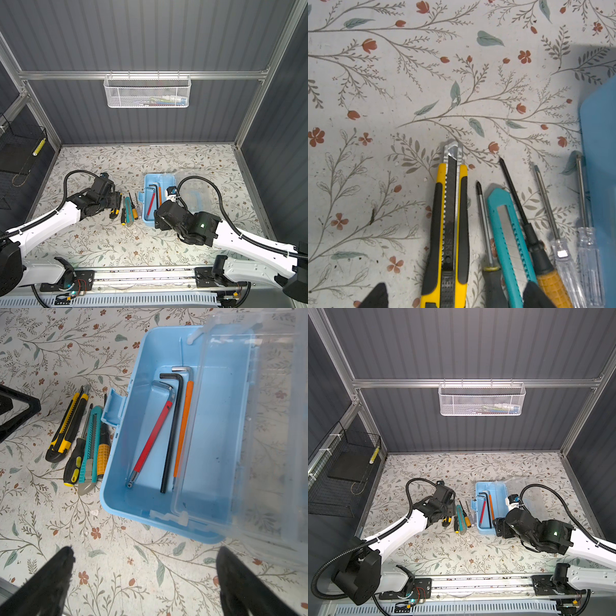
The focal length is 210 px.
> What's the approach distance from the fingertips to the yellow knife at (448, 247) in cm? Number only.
7.3
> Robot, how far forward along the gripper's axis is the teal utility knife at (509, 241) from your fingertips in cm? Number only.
9.2
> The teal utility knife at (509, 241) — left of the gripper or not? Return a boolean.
false
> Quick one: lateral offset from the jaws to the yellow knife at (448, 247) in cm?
left: 0.4
